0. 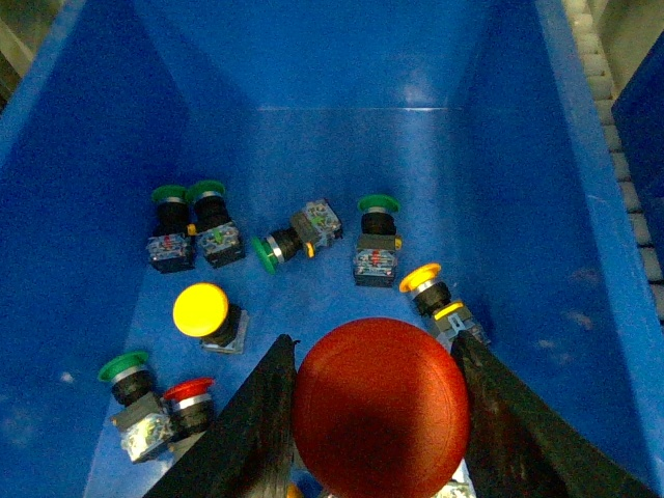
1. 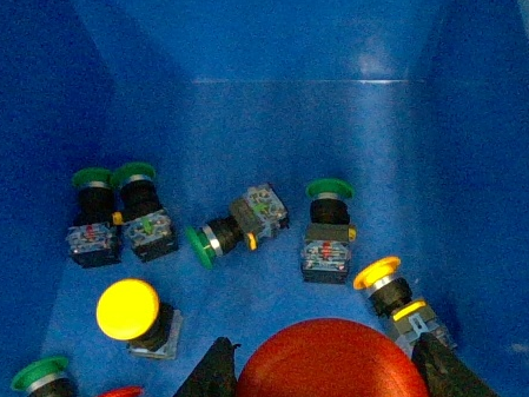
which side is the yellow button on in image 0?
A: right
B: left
B

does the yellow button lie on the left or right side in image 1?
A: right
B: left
B

